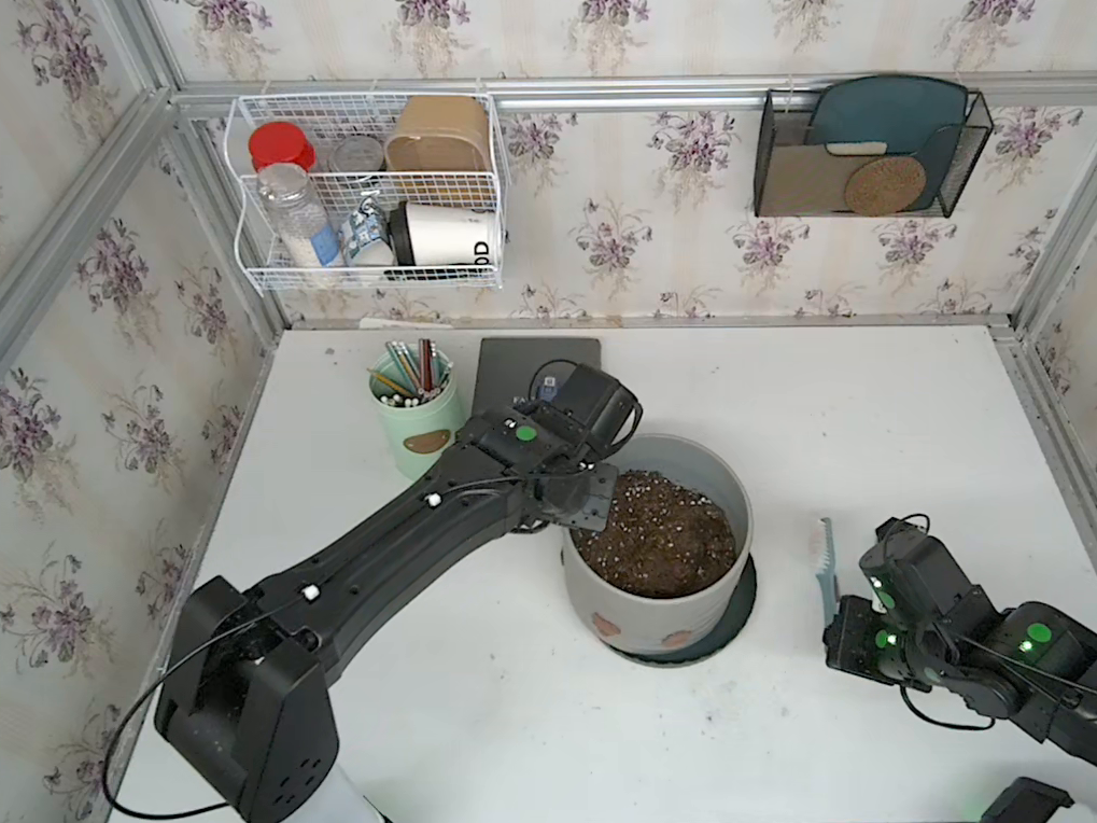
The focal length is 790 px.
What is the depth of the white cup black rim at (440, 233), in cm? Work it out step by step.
Real size ≈ 12.5 cm
Edge pixels: (387, 233), (494, 233)
Size in the image = 494 − 387 = 107 px
Depth = focal length × real size / size in the image = 790 × 12.5 / 107 = 92.3 cm
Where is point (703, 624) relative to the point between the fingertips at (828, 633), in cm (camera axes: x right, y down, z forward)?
-12.5, -0.4, 1.9
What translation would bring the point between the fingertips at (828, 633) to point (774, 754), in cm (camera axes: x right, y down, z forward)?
-4.8, 13.9, 3.5
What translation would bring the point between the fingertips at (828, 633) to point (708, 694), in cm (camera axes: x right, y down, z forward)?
-11.5, 8.7, 6.7
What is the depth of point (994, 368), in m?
1.181
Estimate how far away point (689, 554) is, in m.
0.861
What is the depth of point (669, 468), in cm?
87.7
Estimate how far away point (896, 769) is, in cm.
81.8
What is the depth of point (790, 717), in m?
0.853
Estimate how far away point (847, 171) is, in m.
0.975
